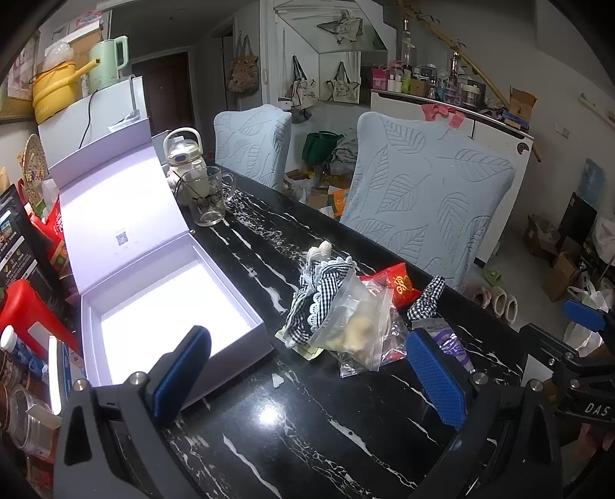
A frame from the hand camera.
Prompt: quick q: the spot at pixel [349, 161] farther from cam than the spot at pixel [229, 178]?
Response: yes

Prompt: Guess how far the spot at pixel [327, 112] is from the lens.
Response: 81.8 in

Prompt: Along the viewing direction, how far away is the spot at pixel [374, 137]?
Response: 22.5 in

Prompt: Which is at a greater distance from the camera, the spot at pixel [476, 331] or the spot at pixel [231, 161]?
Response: the spot at pixel [231, 161]

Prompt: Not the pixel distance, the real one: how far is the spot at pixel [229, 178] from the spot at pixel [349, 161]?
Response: 59.5 in

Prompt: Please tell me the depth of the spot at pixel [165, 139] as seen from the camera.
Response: 16.8 in

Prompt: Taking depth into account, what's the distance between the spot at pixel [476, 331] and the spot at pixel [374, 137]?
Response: 21.3 in

